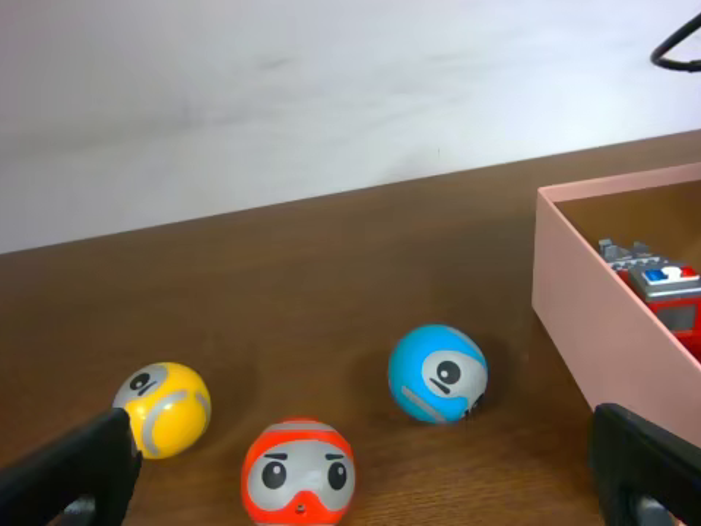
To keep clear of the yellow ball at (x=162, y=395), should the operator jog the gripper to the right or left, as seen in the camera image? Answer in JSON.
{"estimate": "right"}

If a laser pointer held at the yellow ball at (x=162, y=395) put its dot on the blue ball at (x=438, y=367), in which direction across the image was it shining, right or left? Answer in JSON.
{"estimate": "right"}

